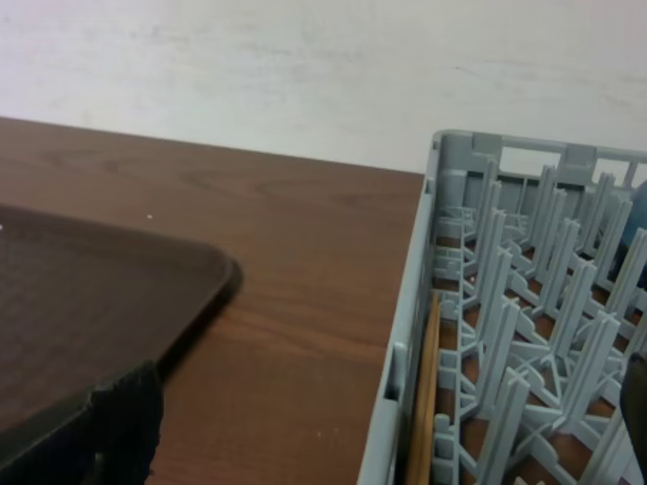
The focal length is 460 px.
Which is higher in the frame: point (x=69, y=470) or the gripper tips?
the gripper tips
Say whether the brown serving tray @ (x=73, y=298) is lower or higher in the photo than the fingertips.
higher
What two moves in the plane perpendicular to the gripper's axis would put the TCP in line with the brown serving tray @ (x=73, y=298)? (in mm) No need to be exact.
left by 246 mm / down by 128 mm
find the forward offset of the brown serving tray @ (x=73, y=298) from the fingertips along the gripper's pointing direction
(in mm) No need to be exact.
227 mm
